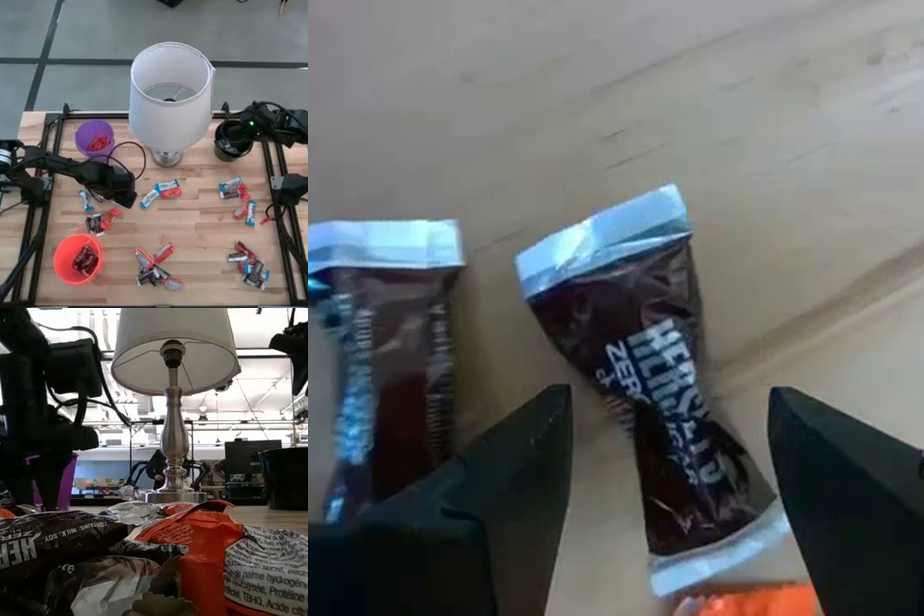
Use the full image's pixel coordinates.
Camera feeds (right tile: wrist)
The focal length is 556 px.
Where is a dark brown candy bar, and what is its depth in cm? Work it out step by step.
Pixel: (659, 402)
Opposite edges: (591, 217), (734, 565)
Size in pixels = sqrt((734 - 591)^2 + (565 - 217)^2) = 376 px
Physical size ≈ 7.3 cm
Distance = focal length * physical size / size in pixels = 556 * 7.3 / 376 = 10.8 cm
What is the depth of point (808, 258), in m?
0.113
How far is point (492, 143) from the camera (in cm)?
10.2
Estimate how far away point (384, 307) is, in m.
0.094
